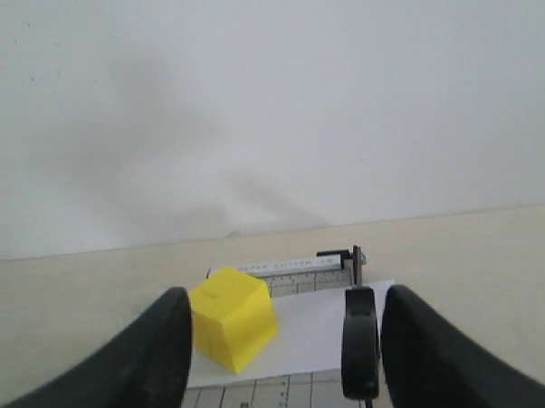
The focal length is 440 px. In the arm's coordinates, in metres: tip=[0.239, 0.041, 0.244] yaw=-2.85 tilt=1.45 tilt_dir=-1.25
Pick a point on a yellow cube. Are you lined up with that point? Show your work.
Yellow cube: at (232, 307)
Going straight down, the gripper lands: below the image
Offset right in the image ~ -0.083 m
Offset up in the image ~ 0.217 m
Image right, in the arm's axes = (cos(yaw), sin(yaw)) = (cos(-2.85), sin(-2.85)) = (-0.958, -0.287)
Image up, in the arm's axes = (-sin(yaw), cos(yaw)) = (0.287, -0.958)
Move = offset right * image right + offset up * image up = -0.083 * (-0.958, -0.287) + 0.217 * (0.287, -0.958) = (0.142, -0.184) m
New position = tip + move = (0.239, 0.041) + (0.142, -0.184) = (0.381, -0.143) m
Distance to move = sqrt(0.142**2 + (-0.184)**2) = 0.232 m
Lined up (within 0.02 m)? 0.232 >= 0.02, so no
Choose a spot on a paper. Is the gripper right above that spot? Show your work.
Paper: at (306, 346)
Going straight down, the gripper lands: below the image
Offset right in the image ~ -0.027 m
Offset up in the image ~ 0.218 m
Image right, in the arm's axes = (cos(yaw), sin(yaw)) = (cos(-2.85), sin(-2.85)) = (-0.958, -0.287)
Image up, in the arm's axes = (-sin(yaw), cos(yaw)) = (0.287, -0.958)
Move = offset right * image right + offset up * image up = -0.027 * (-0.958, -0.287) + 0.218 * (0.287, -0.958) = (0.088, -0.201) m
New position = tip + move = (0.239, 0.041) + (0.088, -0.201) = (0.327, -0.160) m
Distance to move = sqrt(0.088**2 + (-0.201)**2) = 0.219 m
Lined up (within 0.02 m)? 0.219 >= 0.02, so no
